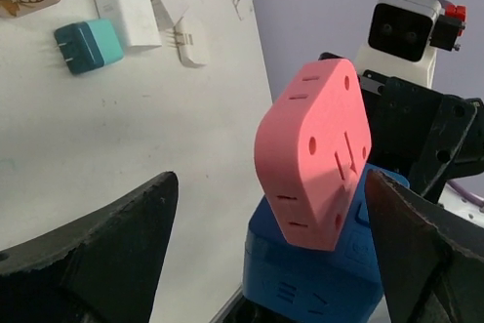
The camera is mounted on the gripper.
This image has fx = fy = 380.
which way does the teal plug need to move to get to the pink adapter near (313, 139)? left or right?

right

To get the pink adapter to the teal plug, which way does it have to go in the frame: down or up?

up

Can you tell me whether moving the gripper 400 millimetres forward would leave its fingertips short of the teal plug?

no

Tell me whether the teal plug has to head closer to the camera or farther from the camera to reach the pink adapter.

closer

